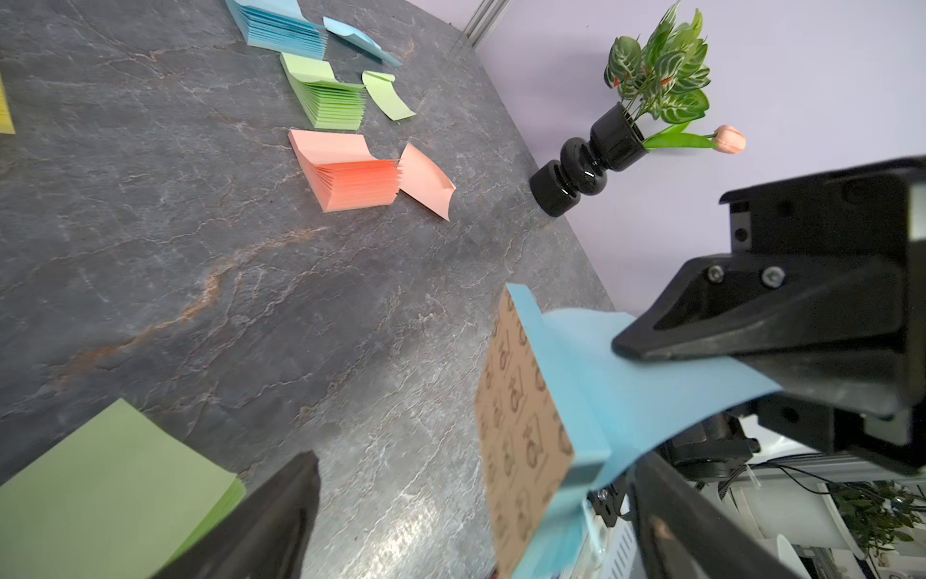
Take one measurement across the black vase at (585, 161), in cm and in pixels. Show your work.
True size ≈ 9.6 cm
Edges: (569, 139), (604, 187)
Size in the image = √((604 − 569)² + (187 − 139)²) = 59 px
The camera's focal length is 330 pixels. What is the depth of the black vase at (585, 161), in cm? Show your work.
Distance from the camera = focal length × true size / size in the image = 330 × 9.6 / 59 = 53.7 cm
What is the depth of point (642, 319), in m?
0.113
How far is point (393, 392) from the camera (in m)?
0.262
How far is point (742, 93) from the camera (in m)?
0.507
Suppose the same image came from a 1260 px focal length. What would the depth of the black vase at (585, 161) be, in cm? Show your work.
Distance from the camera = focal length × true size / size in the image = 1260 × 9.6 / 59 = 205.0 cm
